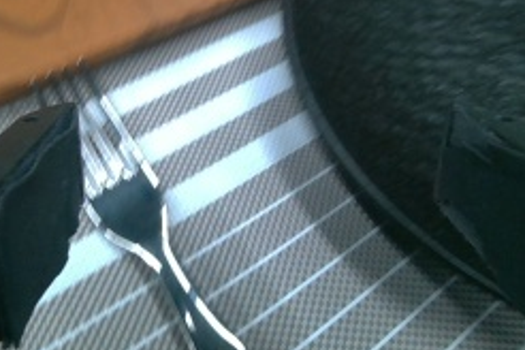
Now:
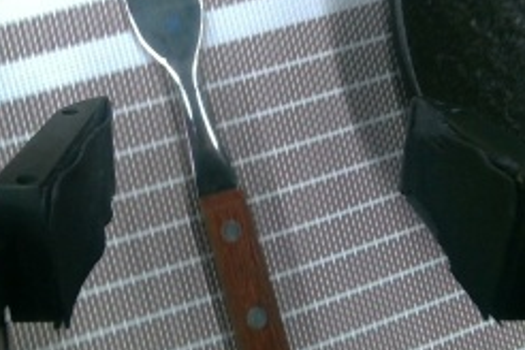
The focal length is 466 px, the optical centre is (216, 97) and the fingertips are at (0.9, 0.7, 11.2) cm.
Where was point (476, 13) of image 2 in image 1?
[397, 120]
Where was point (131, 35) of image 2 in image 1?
[97, 235]
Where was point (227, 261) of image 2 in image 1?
out of view
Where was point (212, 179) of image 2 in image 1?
out of view
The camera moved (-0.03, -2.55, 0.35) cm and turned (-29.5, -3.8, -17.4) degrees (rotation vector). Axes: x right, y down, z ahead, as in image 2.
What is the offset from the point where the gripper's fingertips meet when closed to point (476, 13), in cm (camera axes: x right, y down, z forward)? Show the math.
Same point in image 1: (397, 120)
Lens distortion: small
With the camera's turn undone = (397, 120) rotated by (29.5, 3.8, 17.4) degrees = (473, -67)
Parallax in y = -67 - 13 = -80 px
Pixels from centre = -67 - 97 = -164 px
Depth = (focal length × move down - pixels from centre × move ahead) / parallax = (466 × (-2.55) - (-164) × 0.35) / (-80) = (-1188.3 - (-57.4)) / (-80) = -1130.9 / (-80) = 14.1 cm
Right of the camera = (x - centre x) × depth / focal length = (476 - 216) × 14.1 / 466 = 7.9 cm
Down from the camera = (y - centre y) × depth / focal length = (13 - 97) × 14.1 / 466 = -2.5 cm
Offset = (right, down, depth) - fingertips = (7.9, -2.5, 14.1) - (0.9, 0.7, 11.2) = (7.0, -3.2, 2.9) cm
If I closed now, would that point be between the fingertips? no
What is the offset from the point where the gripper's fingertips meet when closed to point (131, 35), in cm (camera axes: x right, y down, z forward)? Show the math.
Same point in image 1: (97, 235)
Lens distortion: small
With the camera's turn undone = (97, 235) rotated by (29.5, 3.8, 17.4) degrees = (131, -44)
Parallax in y = -44 - 35 = -79 px
Pixels from centre = -44 - 97 = -141 px
Depth = (focal length × move down - pixels from centre × move ahead) / parallax = (466 × (-2.55) - (-141) × 0.35) / (-79) = (-1188.3 - (-49.35)) / (-79) = -1138.95 / (-79) = 14.4 cm
Right of the camera = (x - centre x) × depth / focal length = (131 - 216) × 14.4 / 466 = -2.6 cm
Down from the camera = (y - centre y) × depth / focal length = (35 - 97) × 14.4 / 466 = -1.9 cm
Offset = (right, down, depth) - fingertips = (-2.6, -1.9, 14.4) - (0.9, 0.7, 11.2) = (-3.5, -2.6, 3.2) cm
If I closed now, would that point be between the fingertips? no
